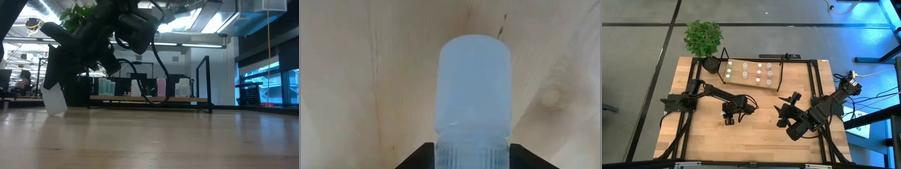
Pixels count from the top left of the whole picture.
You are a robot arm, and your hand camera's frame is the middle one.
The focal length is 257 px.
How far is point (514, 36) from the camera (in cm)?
12.1
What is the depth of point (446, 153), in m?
0.101
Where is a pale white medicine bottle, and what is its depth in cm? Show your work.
Location: (472, 86)
Edge pixels: (436, 110), (511, 112)
Size in pixels = sqrt((511 - 436)^2 + (112 - 110)^2) = 75 px
Physical size: about 3.2 cm
Distance from the camera = focal length * physical size / size in pixels = 257 * 3.2 / 75 = 11.0 cm
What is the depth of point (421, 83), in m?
0.148
